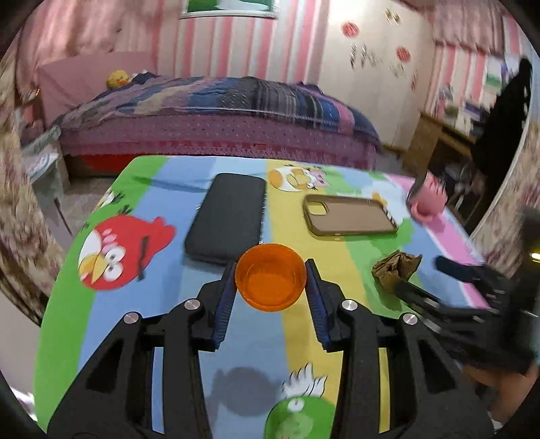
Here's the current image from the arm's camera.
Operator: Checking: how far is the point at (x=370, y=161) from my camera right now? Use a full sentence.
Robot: The camera sees the point at (x=370, y=161) at a depth of 103.3 cm.
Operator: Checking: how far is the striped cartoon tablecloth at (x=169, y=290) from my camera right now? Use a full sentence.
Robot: The camera sees the striped cartoon tablecloth at (x=169, y=290) at a depth of 17.3 cm.
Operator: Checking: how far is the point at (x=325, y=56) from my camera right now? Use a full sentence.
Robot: The camera sees the point at (x=325, y=56) at a depth of 175.6 cm.
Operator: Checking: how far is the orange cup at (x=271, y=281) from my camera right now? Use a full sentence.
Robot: The camera sees the orange cup at (x=271, y=281) at a depth of 10.6 cm.
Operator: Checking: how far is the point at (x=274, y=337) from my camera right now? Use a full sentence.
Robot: The camera sees the point at (x=274, y=337) at a depth of 15.6 cm.
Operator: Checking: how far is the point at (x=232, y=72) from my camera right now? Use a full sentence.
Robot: The camera sees the point at (x=232, y=72) at a depth of 234.0 cm.
